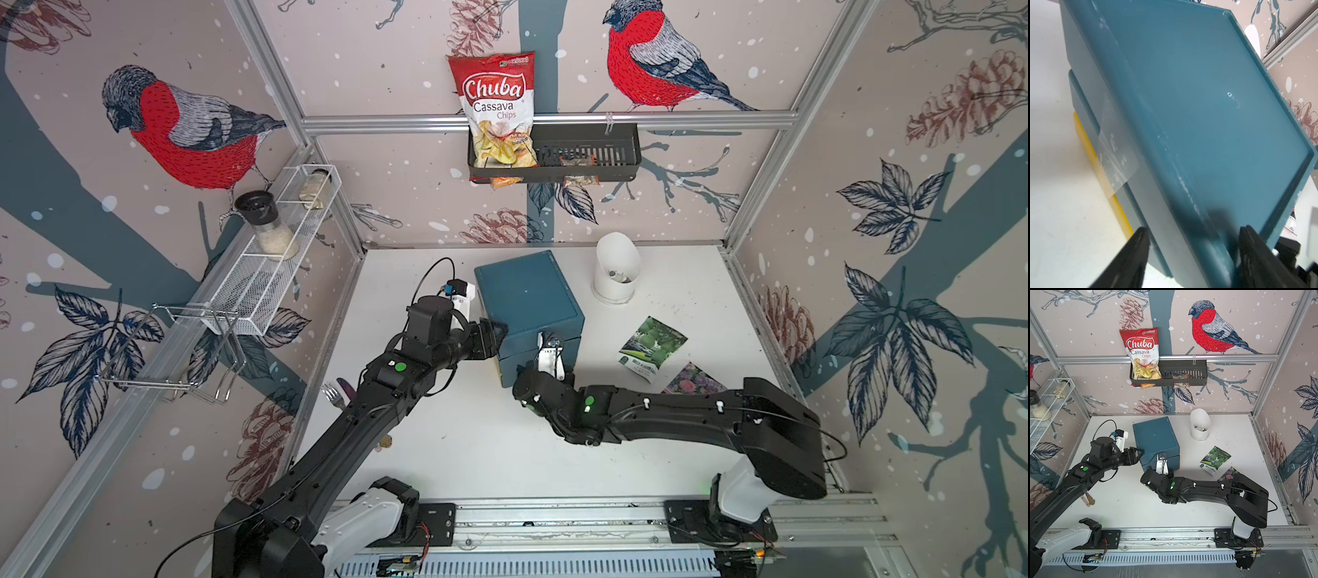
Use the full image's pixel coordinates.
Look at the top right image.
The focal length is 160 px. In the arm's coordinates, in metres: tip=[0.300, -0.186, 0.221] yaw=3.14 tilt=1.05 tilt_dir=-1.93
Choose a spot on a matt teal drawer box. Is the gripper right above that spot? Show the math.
Matt teal drawer box: pixel (1204, 112)
Spot straight below the gripper: (1195, 232)
Gap right in the picture ≈ 0.005 m
Gap up in the picture ≈ 0.079 m
Picture right, in the arm's axes = (cos(yaw), sin(yaw)) = (cos(3.14), sin(3.14)) = (-1.000, 0.002)
Picture up, in the arm's axes = (-sin(yaw), cos(yaw)) = (-0.002, -1.000)
Move = gap right · picture right + gap up · picture up = 0.005 · (-1.000, 0.002) + 0.079 · (-0.002, -1.000) = (-0.005, -0.079) m
New position = tip + move = (0.300, -0.186) + (-0.005, -0.079) = (0.295, -0.265) m
Distance to move = √((-0.005)² + (-0.079)²) = 0.079 m
Lined up (within 0.02 m)? 0.079 ≥ 0.02, so no
